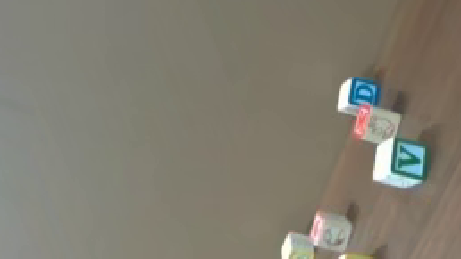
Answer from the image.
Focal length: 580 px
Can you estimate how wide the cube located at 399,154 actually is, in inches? 1.5in
